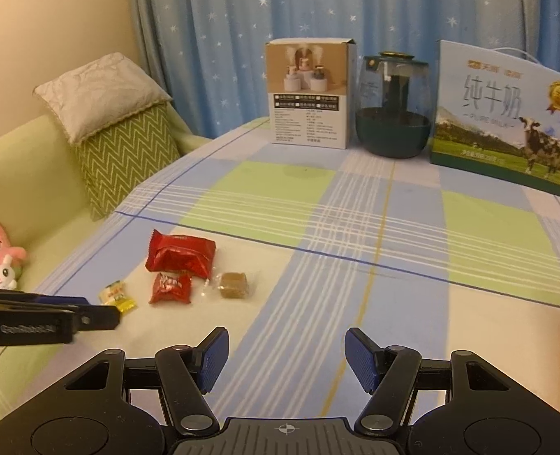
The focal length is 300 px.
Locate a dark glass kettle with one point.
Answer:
(393, 107)

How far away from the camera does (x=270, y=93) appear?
19.24 inches

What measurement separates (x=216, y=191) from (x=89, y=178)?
869 mm

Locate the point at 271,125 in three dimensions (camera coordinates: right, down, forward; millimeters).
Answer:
(-14, -179, 522)

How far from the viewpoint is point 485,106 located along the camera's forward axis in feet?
1.170

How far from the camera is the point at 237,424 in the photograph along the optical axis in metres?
0.053

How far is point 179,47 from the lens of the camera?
1.114 metres

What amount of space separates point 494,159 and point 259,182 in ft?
1.190

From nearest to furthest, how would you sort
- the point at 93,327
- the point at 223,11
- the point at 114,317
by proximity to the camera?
the point at 93,327, the point at 114,317, the point at 223,11

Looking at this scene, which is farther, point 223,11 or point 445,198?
point 223,11

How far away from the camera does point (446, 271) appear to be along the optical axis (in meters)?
0.251

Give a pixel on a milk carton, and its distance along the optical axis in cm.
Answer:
(509, 119), 34.7 cm

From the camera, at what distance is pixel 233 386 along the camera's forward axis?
0.604ft

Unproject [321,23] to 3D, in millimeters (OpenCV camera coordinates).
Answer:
(110, -568, 715)

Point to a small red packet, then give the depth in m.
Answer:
(170, 287), 0.246 m

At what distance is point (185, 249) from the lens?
0.876ft

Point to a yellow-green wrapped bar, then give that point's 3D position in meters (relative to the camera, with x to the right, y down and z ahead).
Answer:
(119,296), at (-0.146, 0.059, 0.247)

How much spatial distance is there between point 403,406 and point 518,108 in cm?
47.8

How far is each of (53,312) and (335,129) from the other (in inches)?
18.10

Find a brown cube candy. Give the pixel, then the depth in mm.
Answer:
[234, 284], 251 mm

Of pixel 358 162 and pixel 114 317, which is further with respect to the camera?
pixel 358 162

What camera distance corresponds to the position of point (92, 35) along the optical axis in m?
1.025

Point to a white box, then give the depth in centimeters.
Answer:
(310, 95), 46.8 centimeters
